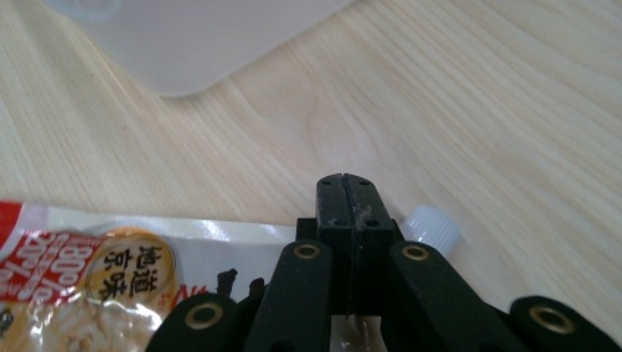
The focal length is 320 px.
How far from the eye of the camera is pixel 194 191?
120mm

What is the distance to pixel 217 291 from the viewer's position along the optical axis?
9.3 cm

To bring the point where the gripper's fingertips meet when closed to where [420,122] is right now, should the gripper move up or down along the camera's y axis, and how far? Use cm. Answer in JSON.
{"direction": "up", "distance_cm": 2.8}

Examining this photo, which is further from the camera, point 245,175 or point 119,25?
point 245,175

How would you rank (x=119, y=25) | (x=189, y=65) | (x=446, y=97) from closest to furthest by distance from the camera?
(x=119, y=25), (x=189, y=65), (x=446, y=97)

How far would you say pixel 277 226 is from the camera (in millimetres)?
114

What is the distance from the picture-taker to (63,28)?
0.15 m

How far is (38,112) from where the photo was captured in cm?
13.3

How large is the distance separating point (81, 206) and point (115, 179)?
1.5cm

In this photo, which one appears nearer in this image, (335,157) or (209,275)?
(209,275)

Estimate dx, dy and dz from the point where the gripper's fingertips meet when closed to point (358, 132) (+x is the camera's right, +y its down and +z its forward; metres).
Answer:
(0.011, -0.024, 0.016)

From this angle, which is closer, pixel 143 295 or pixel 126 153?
pixel 143 295

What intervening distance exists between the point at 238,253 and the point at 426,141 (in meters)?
0.08

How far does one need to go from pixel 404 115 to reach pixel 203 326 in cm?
11.0

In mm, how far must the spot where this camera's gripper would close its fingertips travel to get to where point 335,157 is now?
19

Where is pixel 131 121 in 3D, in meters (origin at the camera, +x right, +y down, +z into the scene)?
(-0.074, -0.023, 0.131)

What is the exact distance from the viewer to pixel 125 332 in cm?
8.6

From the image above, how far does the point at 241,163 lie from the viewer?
0.407 ft

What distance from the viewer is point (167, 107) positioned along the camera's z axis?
0.13m

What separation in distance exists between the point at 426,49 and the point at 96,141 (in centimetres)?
14.7

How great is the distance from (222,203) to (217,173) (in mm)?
12

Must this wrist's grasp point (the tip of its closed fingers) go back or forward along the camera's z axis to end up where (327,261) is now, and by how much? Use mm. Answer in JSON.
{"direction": "back", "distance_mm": 46}

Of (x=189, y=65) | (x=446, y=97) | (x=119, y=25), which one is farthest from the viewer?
(x=446, y=97)

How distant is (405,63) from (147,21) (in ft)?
0.34

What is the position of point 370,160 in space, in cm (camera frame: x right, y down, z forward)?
(2.3, -0.6, 12.4)

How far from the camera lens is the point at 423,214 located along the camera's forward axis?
0.10 m

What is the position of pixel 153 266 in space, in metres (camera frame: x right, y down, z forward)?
(-0.048, 0.028, 0.097)
